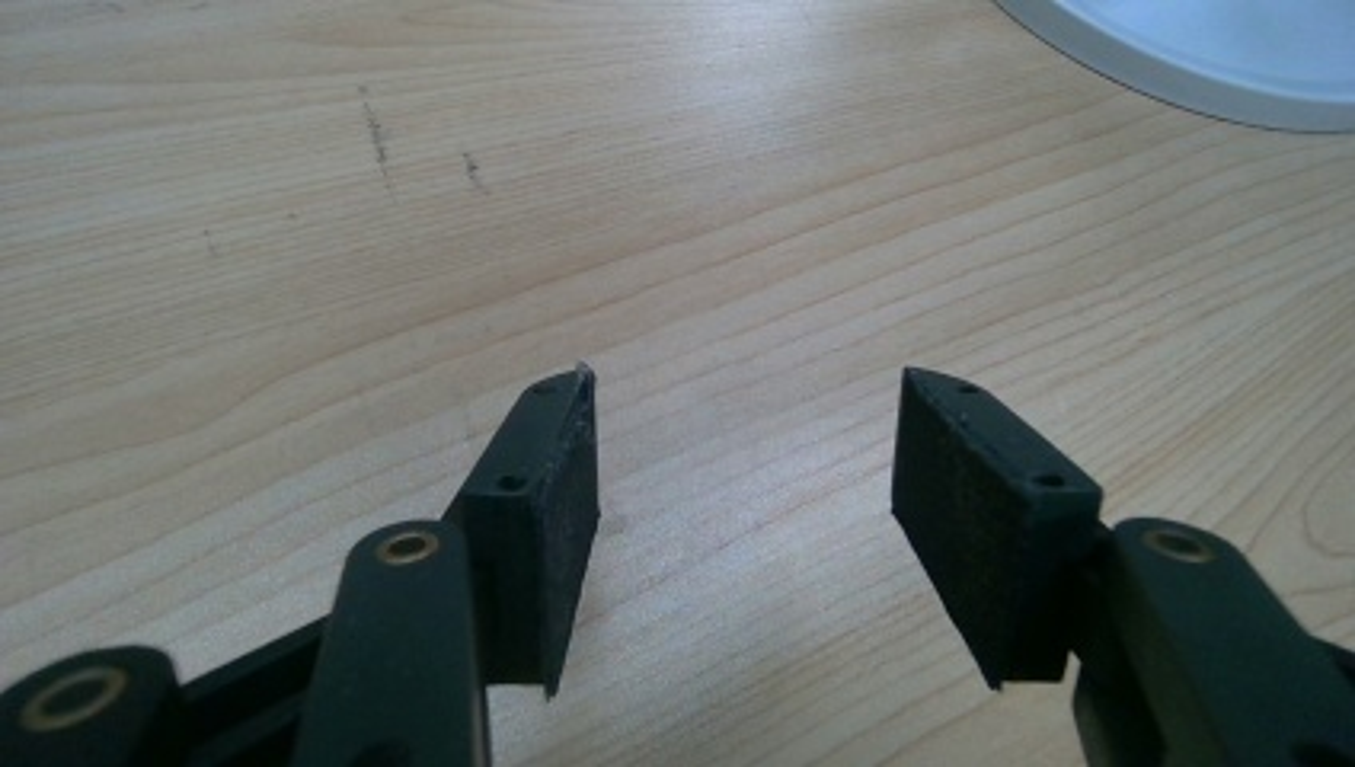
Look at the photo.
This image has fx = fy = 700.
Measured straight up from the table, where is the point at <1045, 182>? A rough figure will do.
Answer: 0 inches
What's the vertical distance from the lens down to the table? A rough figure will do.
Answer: 6 inches
